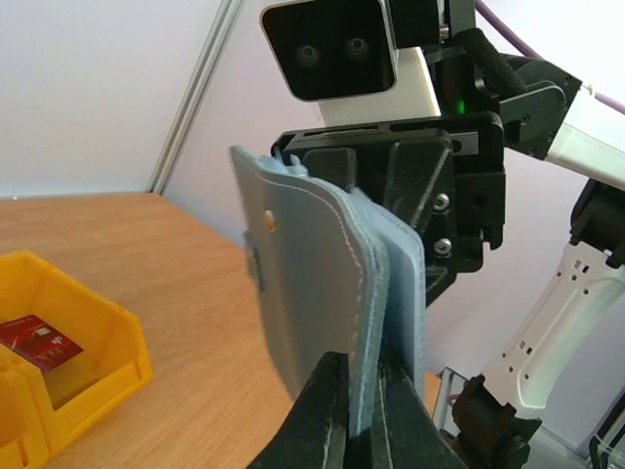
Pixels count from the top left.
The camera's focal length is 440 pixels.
The approach depth from the fingertips to the red card at (28, 336) is about 0.245 m.
The approach depth from the fingertips to the yellow bin at (48, 408) is about 0.157 m.
The lateral offset of the yellow bin at (48, 408) from the gripper fingertips is 0.234 m left.
The off-center distance of the red card at (28, 336) from the gripper centerline is 0.313 m left.
